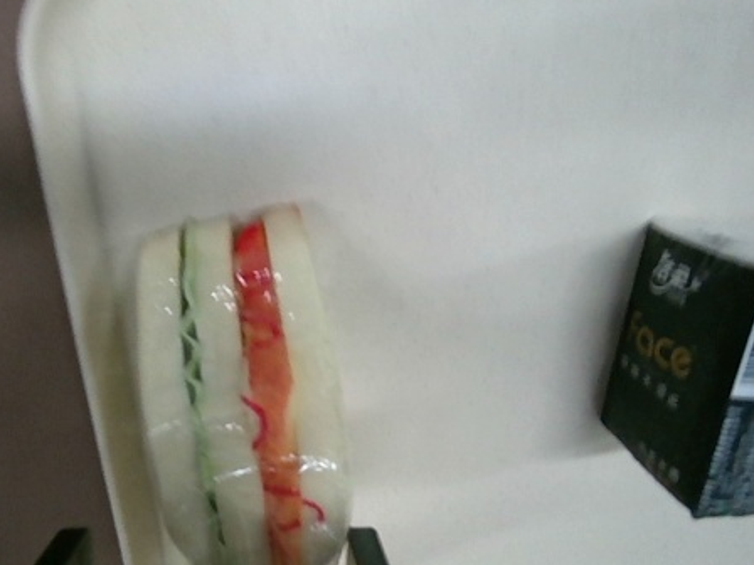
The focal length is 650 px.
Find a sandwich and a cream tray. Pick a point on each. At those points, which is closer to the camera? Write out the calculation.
Sandwich: at (244, 446), depth ≈ 15.5 cm
Cream tray: at (524, 145), depth ≈ 19.8 cm
Compare the depths: 15.5 < 19.8
Answer: sandwich
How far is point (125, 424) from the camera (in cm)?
21.5
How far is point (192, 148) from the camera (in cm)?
18.9
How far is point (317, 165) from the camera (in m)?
0.194
